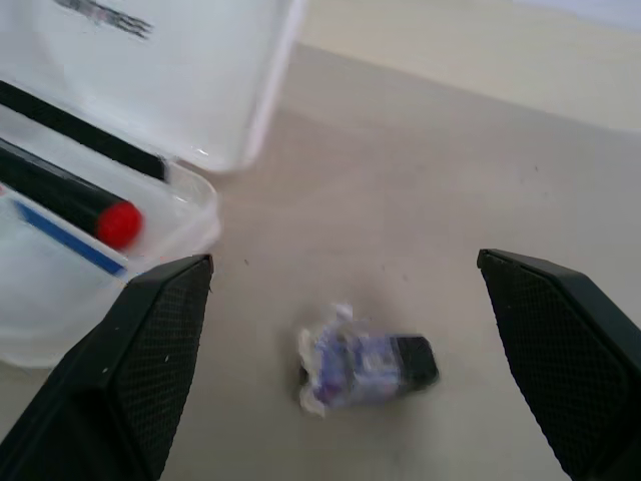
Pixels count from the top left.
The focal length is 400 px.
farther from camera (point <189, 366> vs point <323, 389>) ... Point <323, 389>.
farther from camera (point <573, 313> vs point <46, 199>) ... Point <46, 199>.
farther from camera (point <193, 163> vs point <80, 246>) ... Point <193, 163>.
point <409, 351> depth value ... 13 cm.
